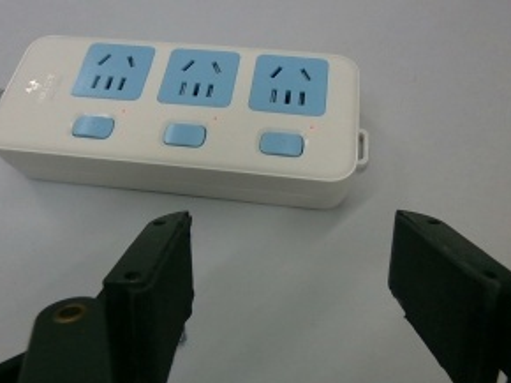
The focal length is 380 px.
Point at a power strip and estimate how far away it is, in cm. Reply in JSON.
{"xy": [178, 115], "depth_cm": 17.0}
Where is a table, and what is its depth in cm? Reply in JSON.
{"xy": [506, 133], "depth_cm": 20.0}
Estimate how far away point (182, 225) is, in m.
0.10
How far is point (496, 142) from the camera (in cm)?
19.7
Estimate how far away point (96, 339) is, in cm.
6.1
